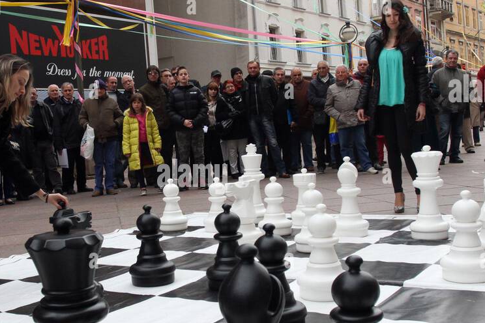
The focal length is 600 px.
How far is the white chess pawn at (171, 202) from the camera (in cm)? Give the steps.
Edges: (173, 179), (173, 232)
Real span: about 35.8 cm
Apparent span = 232 - 179 = 53 px
Depth = focal length * real span / apparent span = 600 * 35.8 / 53 = 405.3 cm
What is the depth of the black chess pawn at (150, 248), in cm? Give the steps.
Edges: (148, 205), (147, 287)
Real span: about 36.3 cm
Apparent span = sqrt((148 - 147)^2 + (287 - 205)^2) = 82 px
Depth = focal length * real span / apparent span = 600 * 36.3 / 82 = 265.6 cm
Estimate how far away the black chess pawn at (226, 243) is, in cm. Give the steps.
Edges: (229, 204), (216, 293)
Real span: about 35.9 cm
Apparent span = sqrt((229 - 216)^2 + (293 - 204)^2) = 90 px
Depth = focal length * real span / apparent span = 600 * 35.9 / 90 = 239.3 cm
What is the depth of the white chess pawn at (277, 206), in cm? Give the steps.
Edges: (270, 178), (285, 236)
Real span: about 35.2 cm
Apparent span = sqrt((285 - 270)^2 + (236 - 178)^2) = 60 px
Depth = focal length * real span / apparent span = 600 * 35.2 / 60 = 352.0 cm
